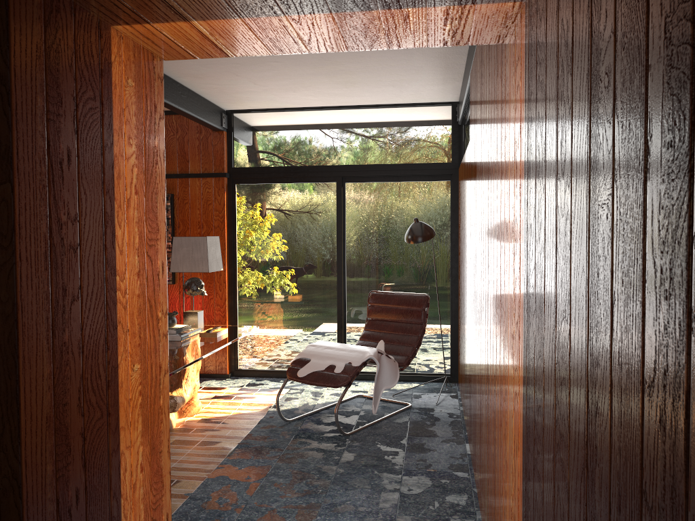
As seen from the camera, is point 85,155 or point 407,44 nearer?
point 85,155

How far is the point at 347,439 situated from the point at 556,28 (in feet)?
11.0

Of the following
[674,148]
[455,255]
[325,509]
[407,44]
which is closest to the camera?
[674,148]

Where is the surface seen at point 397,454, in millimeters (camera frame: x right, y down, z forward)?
(312, 1210, 3759)

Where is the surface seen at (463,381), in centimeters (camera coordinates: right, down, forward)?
(88, 92, 456)

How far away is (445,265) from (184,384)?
256cm

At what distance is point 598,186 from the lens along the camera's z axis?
84 centimetres

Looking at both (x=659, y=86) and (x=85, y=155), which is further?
(x=85, y=155)

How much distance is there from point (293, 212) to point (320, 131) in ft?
2.65

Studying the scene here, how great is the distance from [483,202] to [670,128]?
7.26 feet

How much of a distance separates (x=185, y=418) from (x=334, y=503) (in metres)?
1.84

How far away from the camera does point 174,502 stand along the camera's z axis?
3.09 metres

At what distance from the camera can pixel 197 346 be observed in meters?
3.99

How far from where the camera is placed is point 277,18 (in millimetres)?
1619

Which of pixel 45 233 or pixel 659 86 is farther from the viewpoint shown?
pixel 45 233

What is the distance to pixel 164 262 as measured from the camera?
6.59ft

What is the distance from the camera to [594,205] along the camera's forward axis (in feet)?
2.82

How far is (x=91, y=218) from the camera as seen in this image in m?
1.57

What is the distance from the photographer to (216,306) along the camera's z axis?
5.79m

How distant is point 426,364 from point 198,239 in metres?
2.44

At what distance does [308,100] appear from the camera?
5388 mm

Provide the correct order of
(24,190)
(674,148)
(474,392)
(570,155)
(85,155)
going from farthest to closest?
(474,392) > (85,155) > (24,190) > (570,155) > (674,148)

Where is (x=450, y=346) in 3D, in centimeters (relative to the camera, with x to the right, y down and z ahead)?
(96, 81, 562)
